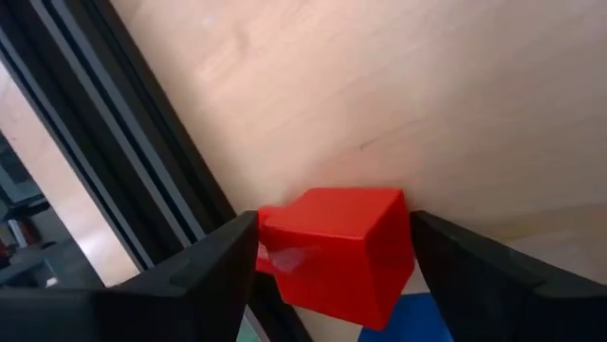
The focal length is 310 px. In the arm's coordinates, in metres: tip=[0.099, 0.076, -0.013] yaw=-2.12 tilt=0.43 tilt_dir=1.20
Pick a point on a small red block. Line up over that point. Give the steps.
Small red block: at (338, 252)
Spot straight below the gripper: (334, 227)
Offset right in the picture: about 0.010 m
Offset up in the picture: about 0.009 m (measured in the arm's xy plane; from this camera angle, the point appears below the landing spot)
Picture right, in the arm's axes = (cos(yaw), sin(yaw)) = (cos(-2.12), sin(-2.12)) = (-0.522, -0.853)
Picture up, in the arm's axes = (-sin(yaw), cos(yaw)) = (0.853, -0.522)
Move = offset right * picture right + offset up * picture up = 0.010 * (-0.522, -0.853) + 0.009 * (0.853, -0.522) = (0.002, -0.013) m
New position = tip + move = (0.099, 0.076) + (0.002, -0.013) = (0.101, 0.063) m
Length of the move = sqrt(0.002^2 + (-0.013)^2) = 0.013 m
Lined up before moving (within 0.02 m)? 0.013 < 0.02, so yes
